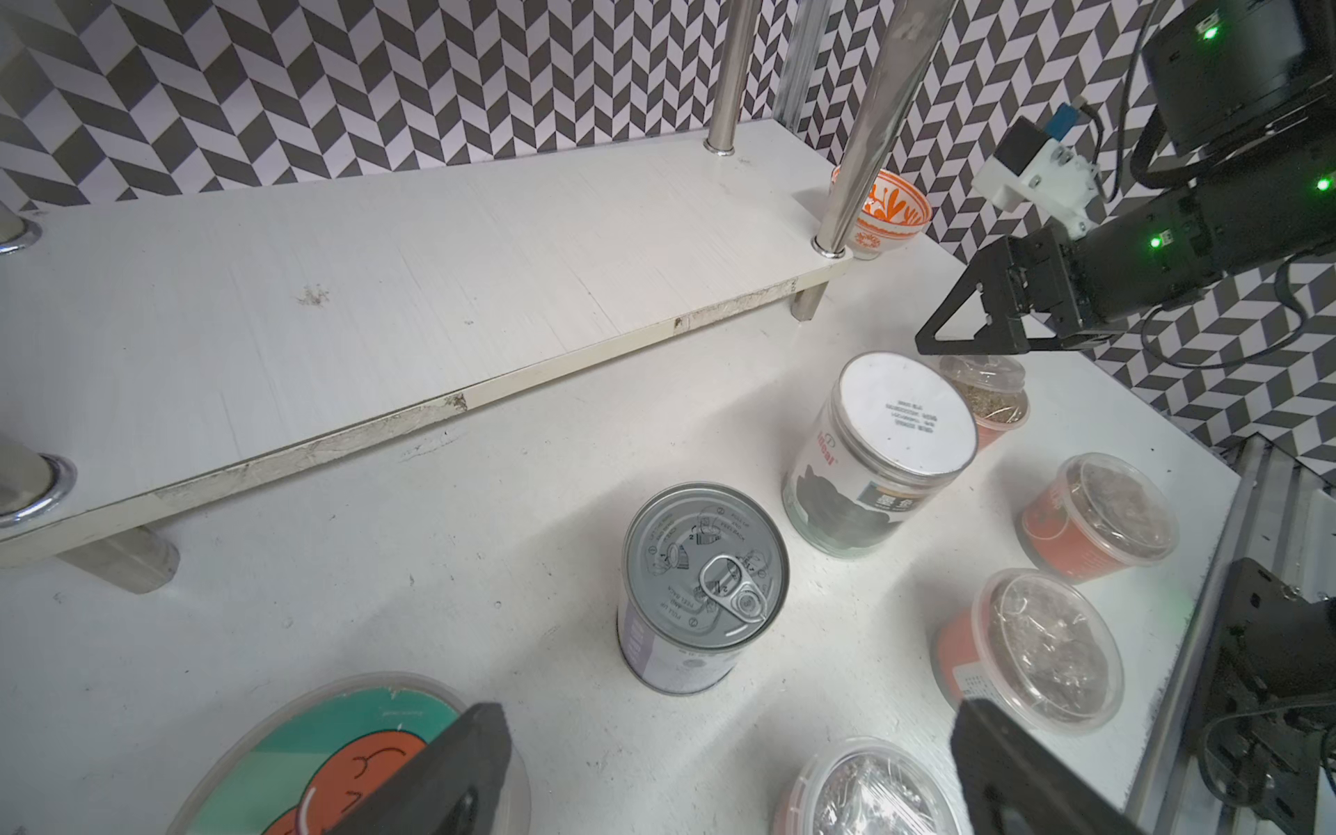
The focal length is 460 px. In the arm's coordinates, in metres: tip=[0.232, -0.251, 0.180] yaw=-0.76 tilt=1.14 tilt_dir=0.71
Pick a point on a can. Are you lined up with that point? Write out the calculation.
Can: pixel (704, 573)
Where the gripper would land, going straight down: (635, 779)
Gap right in the picture ~ 0.017 m
Gap up in the picture ~ 0.065 m
Picture right, in the arm's axes = (cos(yaw), sin(yaw)) = (cos(-0.76), sin(-0.76)) = (0.725, -0.689)
Picture up, in the arm's axes = (-sin(yaw), cos(yaw)) = (0.689, 0.725)
Move = gap right * picture right + gap up * picture up = 0.017 * (0.725, -0.689) + 0.065 * (0.689, 0.725) = (0.057, 0.035) m
Target = tip + move = (0.232, -0.251) + (0.057, 0.035) = (0.289, -0.216) m
Distance to move = sqrt(0.057**2 + 0.035**2) = 0.067 m
Lined up (within 0.02 m)? 0.067 >= 0.02, so no
